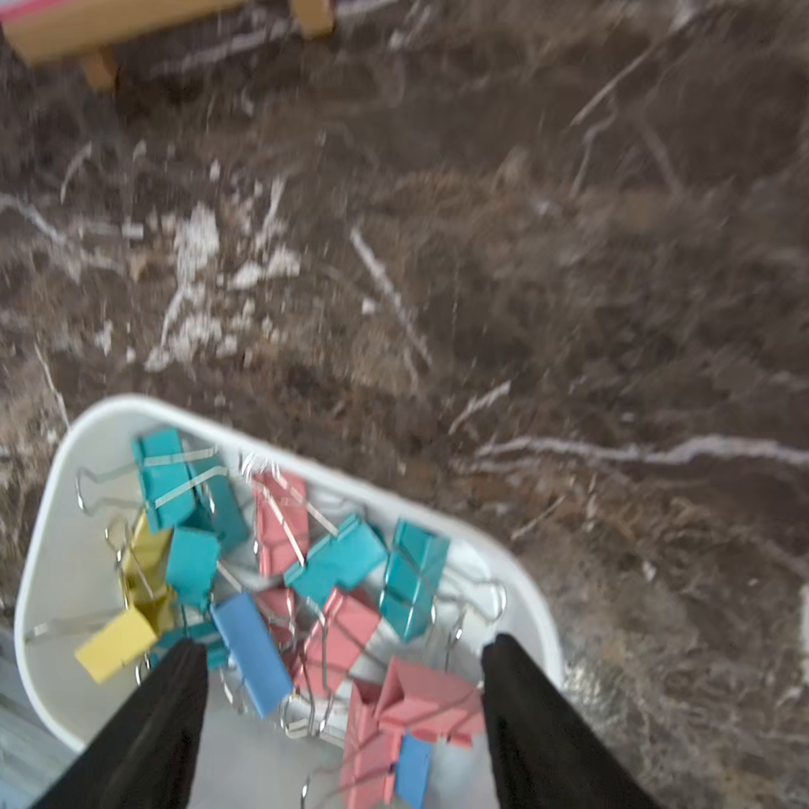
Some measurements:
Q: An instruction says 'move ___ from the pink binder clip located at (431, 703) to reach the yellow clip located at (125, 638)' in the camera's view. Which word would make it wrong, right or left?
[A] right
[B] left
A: [A] right
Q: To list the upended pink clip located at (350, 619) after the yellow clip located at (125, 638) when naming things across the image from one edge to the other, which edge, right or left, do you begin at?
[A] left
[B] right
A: [A] left
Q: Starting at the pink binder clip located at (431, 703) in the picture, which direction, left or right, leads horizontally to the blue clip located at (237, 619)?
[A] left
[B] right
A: [A] left
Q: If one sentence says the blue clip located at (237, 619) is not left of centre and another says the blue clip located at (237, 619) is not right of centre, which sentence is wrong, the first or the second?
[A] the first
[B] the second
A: [A] the first
